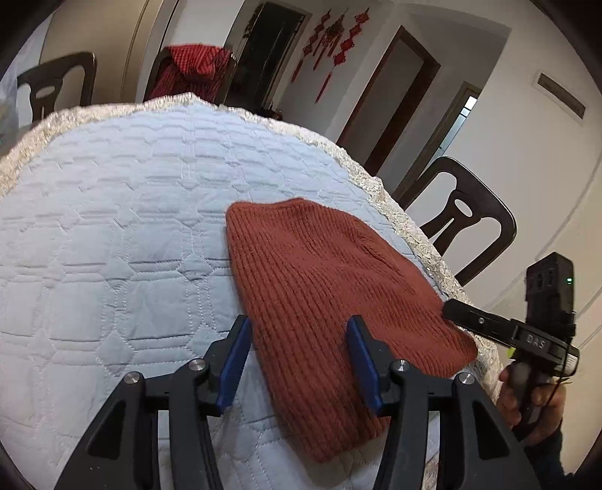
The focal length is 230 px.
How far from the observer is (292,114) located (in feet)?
8.692

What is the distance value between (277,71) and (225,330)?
376.8cm

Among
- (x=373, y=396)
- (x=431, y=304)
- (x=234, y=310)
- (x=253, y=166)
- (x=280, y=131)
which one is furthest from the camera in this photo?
(x=280, y=131)

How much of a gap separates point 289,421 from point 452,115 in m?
3.102

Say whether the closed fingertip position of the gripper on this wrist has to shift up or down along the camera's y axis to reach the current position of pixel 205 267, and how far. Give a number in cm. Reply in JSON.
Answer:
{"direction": "up", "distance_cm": 2.9}

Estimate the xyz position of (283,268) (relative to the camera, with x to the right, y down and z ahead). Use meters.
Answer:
(-0.009, 0.006, 0.156)

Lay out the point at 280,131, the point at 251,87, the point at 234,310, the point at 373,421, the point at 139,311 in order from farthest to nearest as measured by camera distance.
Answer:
1. the point at 251,87
2. the point at 280,131
3. the point at 234,310
4. the point at 139,311
5. the point at 373,421

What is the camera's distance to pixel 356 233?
0.726 ft

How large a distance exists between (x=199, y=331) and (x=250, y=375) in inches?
1.65

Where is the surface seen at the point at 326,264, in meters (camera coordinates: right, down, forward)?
(0.022, 0.004, 0.170)

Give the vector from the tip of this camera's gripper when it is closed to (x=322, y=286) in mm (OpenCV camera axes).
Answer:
(17, -17, 18)

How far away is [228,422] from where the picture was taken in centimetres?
10.1

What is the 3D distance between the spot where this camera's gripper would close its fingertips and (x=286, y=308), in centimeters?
0.9

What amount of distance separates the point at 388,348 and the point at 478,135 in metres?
1.582

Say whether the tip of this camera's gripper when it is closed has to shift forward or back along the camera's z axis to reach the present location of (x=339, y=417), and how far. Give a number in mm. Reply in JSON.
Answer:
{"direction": "back", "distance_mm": 33}

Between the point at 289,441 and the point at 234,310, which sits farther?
the point at 234,310

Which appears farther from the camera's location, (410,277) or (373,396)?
(410,277)

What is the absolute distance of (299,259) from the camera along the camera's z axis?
166 millimetres

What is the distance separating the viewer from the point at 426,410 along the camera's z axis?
52 mm

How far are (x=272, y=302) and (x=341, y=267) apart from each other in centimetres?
6.3

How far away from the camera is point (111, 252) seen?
136 mm

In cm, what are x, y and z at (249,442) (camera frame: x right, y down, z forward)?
(-2.7, 10.2, 9.7)

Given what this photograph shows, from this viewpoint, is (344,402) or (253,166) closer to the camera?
(344,402)

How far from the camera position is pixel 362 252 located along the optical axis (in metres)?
0.204

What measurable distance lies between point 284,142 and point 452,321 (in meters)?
0.417

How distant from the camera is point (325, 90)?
81.82 inches

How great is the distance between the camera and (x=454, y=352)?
138 millimetres
